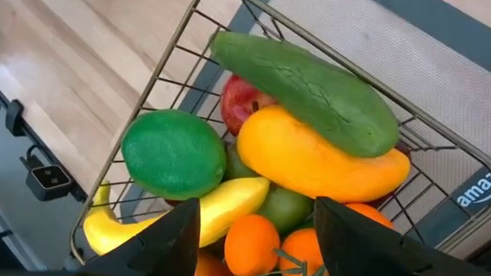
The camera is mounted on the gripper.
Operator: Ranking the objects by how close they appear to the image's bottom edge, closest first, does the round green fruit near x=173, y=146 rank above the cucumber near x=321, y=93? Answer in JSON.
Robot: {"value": "yes"}
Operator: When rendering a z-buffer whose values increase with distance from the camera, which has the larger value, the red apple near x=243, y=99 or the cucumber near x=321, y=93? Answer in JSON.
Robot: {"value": "the red apple"}
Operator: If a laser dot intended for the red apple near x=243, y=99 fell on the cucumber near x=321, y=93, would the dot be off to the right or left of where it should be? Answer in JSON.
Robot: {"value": "right"}
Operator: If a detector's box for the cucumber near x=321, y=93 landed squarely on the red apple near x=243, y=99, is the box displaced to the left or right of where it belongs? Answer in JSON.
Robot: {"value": "left"}
